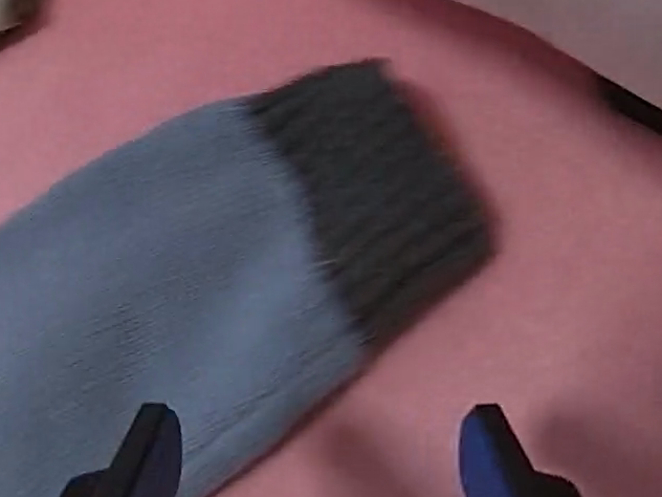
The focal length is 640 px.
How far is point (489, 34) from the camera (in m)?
0.207
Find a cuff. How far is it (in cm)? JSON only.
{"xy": [371, 179], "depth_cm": 17.5}
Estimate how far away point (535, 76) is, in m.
0.197
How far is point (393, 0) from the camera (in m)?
0.220
